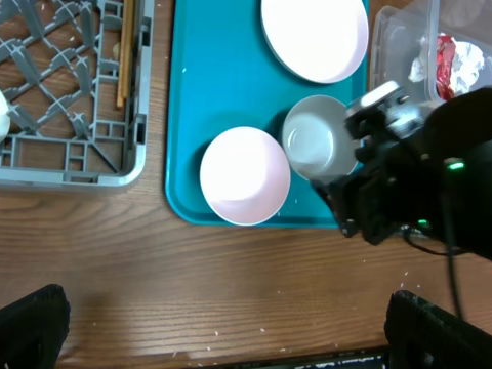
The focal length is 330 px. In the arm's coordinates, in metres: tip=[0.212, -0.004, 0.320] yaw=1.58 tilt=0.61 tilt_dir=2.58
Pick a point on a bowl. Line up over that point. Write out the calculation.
Bowl: at (244, 165)
Where the gripper would land: (129, 224)
Error right in the picture ≈ 0.139 m
Error up in the picture ≈ 0.077 m
Picture right, in the arm's axes = (cos(yaw), sin(yaw)) = (cos(1.58), sin(1.58)) = (-0.009, 1.000)
Picture up, in the arm's axes = (-sin(yaw), cos(yaw)) = (-1.000, -0.009)
Move = error right × picture right + error up × picture up = 0.139 × (-0.009, 1.000) + 0.077 × (-1.000, -0.009) = (-0.078, 0.138) m
Target = tip + move = (0.212, -0.004) + (-0.078, 0.138) = (0.134, 0.134) m
Length of the move = √((-0.078)² + 0.138²) = 0.159 m
Already lined up (within 0.02 m)? 0.159 ≥ 0.02, so no
